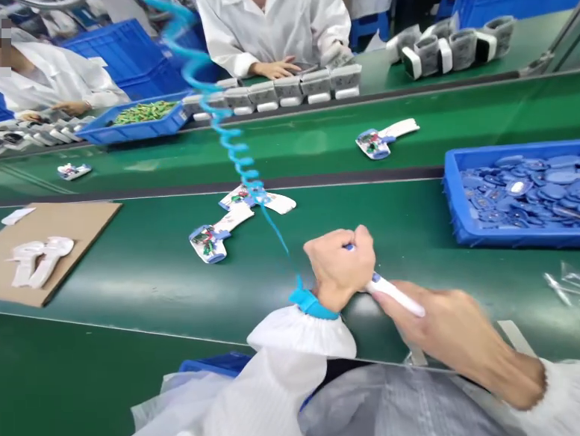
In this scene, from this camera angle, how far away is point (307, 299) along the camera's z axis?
25.9 centimetres

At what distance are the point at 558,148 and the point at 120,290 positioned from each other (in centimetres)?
77.0

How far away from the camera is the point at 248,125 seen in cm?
82.2

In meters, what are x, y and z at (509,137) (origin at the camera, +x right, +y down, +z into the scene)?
(0.649, -0.316, 0.655)

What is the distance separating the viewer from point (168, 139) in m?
0.86

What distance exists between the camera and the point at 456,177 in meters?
0.30

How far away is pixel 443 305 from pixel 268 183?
400 mm

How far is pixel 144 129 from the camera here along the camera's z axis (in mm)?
749

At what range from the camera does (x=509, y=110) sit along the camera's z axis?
22.79 inches

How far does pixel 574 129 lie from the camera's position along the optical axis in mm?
618

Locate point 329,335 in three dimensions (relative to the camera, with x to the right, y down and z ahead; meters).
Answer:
(0.040, 0.158, 0.227)

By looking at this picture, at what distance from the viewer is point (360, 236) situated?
271mm

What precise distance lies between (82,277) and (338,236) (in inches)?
21.80

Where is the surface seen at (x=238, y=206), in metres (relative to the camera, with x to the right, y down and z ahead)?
(-0.101, -0.030, 0.471)

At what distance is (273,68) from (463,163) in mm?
814

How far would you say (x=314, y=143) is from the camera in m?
1.11
